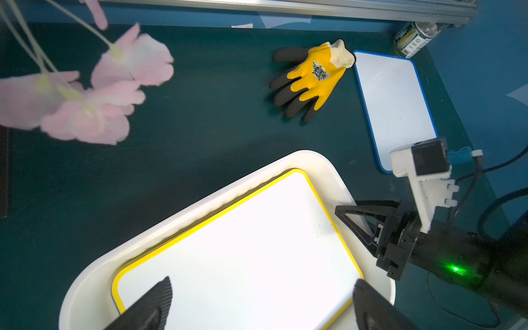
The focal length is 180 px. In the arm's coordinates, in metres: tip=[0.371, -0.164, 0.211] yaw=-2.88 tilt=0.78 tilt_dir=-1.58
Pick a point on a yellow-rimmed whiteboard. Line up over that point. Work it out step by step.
Yellow-rimmed whiteboard: at (261, 268)
Going straight down, the gripper lands at: (227, 245)
Offset right in the image ≈ 0.052 m
Offset up in the image ≈ -0.031 m
Image right, in the arm's axes = (cos(yaw), sin(yaw)) = (cos(-2.88), sin(-2.88)) = (-0.966, -0.259)
Image up, in the arm's axes = (-sin(yaw), cos(yaw)) = (0.259, -0.966)
Move = offset right × image right + offset up × image up = 0.052 × (-0.966, -0.259) + (-0.031) × (0.259, -0.966) = (-0.058, 0.016) m
New position = tip + move = (0.371, -0.164) + (-0.058, 0.016) = (0.313, -0.148) m
Length of the move = √((-0.058)² + 0.016²) = 0.060 m
Lined up before the move (within 0.02 m)? 0.060 ≥ 0.02, so no
